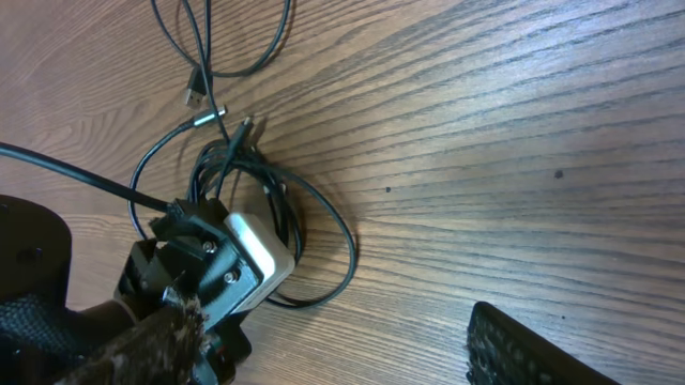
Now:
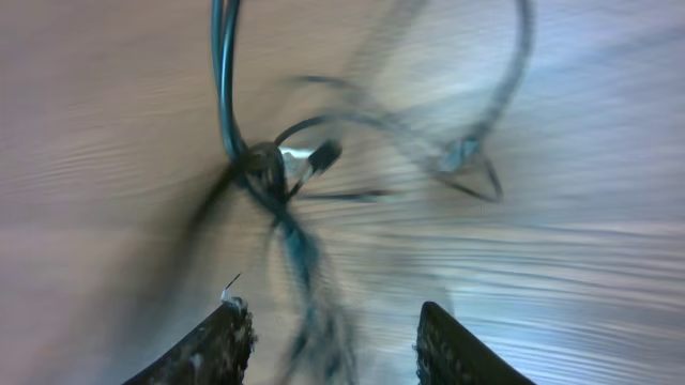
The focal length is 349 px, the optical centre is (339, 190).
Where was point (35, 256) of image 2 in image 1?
hidden
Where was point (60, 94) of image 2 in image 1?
[46, 95]
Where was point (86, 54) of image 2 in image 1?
[55, 59]
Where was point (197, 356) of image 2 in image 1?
on the gripper
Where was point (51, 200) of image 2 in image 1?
[56, 184]
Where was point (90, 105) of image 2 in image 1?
[65, 104]
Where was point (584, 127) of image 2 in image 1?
[408, 123]
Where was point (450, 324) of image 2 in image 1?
on the gripper
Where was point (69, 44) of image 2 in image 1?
[44, 51]
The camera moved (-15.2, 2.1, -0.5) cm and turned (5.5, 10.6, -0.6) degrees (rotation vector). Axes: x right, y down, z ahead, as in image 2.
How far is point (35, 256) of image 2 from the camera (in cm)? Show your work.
Match in image 1: hidden, so can't triangulate
Depth ≈ 47.3 cm
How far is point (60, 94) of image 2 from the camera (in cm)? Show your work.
Match in image 1: (46, 95)
Lens distortion: small
Corrected for the turn = (46, 95) rotated by (-5.5, -10.6, 0.6) degrees = (-75, 111)
Shift in x = -75 - 60 = -135 px
Pixels from centre = -75 - 339 = -414 px
Depth = (focal length · move right - pixels from centre · move ahead) / shift = (349 · (-15.2) - (-414) · (-0.5)) / (-135) = (-5304.8 - 207) / (-135) = -5511.8 / (-135) = 40.8 cm
